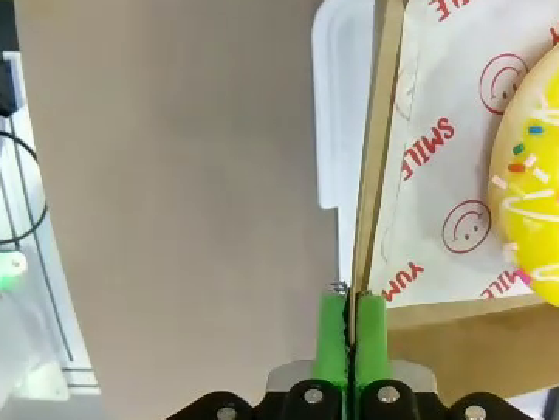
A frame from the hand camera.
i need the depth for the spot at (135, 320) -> 524 mm
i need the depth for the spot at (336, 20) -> 394 mm
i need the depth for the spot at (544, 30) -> 137 mm
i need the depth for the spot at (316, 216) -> 483 mm
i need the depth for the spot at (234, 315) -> 523 mm
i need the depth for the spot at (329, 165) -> 437 mm
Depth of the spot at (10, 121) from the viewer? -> 590 mm
